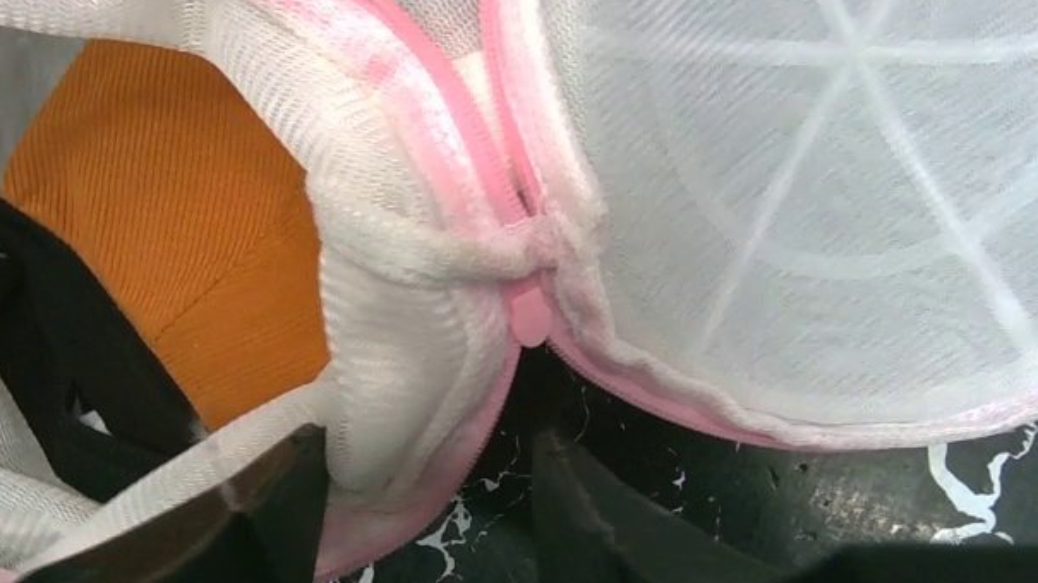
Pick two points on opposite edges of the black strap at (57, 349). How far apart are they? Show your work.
Real size ≈ 3.3 cm
Edges: (9, 388), (115, 305)
Size in the image = √((115 − 9)² + (388 − 305)²) = 135 px
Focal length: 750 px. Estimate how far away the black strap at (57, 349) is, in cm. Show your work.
Depth = focal length × real size / size in the image = 750 × 3.3 / 135 = 18.3 cm
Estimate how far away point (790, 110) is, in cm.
14.9
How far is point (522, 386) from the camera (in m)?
0.19
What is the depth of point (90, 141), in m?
0.18
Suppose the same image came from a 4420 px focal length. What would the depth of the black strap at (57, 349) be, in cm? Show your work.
Depth = focal length × real size / size in the image = 4420 × 3.3 / 135 = 108.0 cm
